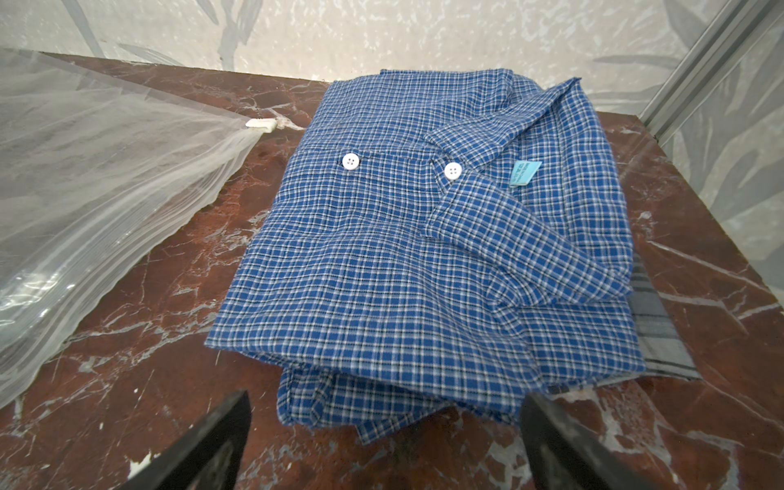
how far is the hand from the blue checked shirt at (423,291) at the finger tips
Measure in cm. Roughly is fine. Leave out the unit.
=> 6
